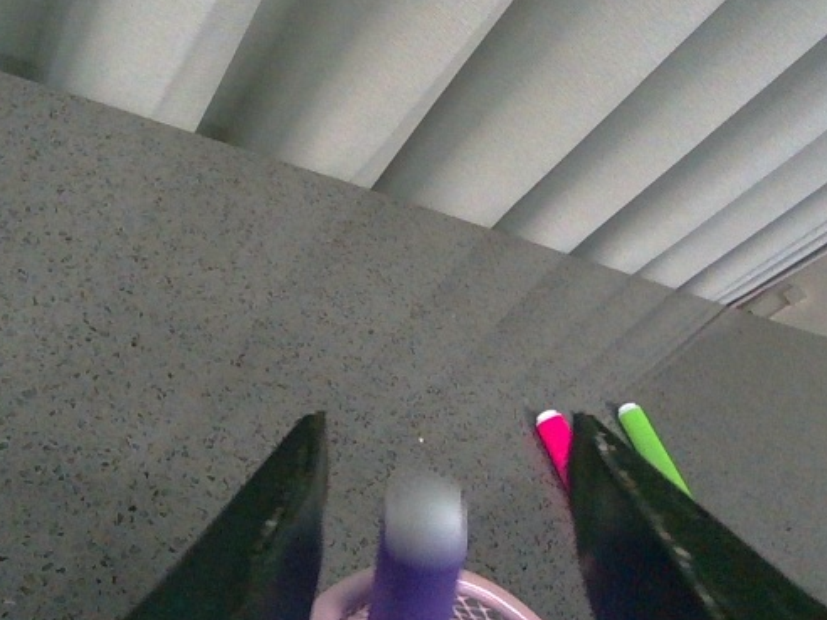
Operator: How far ahead, along the approach direction, is the pink pen located at (553, 427) from the gripper fingers?
Robot: 21.8 centimetres from the fingertips.
Operator: Q: how far are the fingertips from the purple pen located at (422, 540)?
Robot: My estimate: 1.8 centimetres.
Operator: Whether the pink pen located at (553, 427) is to the gripper's right.
Robot: yes
